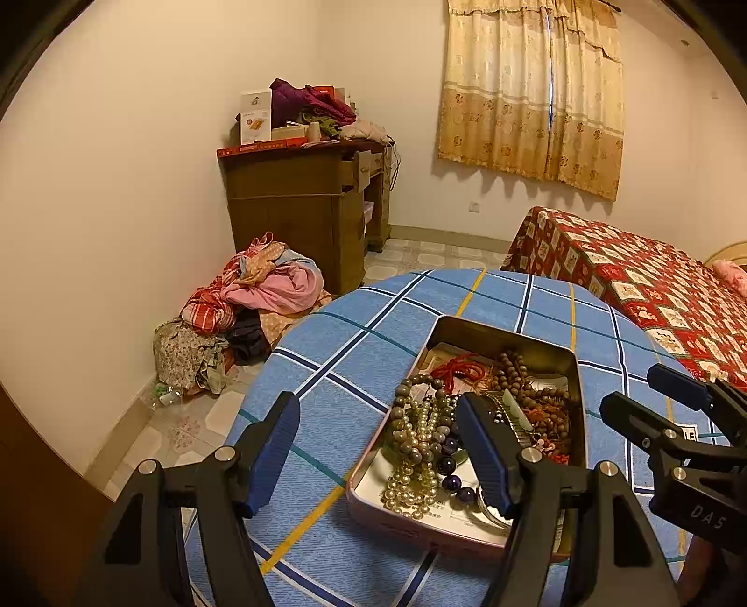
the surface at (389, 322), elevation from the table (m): 0.000
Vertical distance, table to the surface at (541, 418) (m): 0.023
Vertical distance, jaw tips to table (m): 0.087
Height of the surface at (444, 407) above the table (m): 0.024
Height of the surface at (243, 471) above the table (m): 0.119
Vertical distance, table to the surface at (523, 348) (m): 0.026
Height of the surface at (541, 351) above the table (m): 0.030
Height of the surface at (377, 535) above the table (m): 0.000
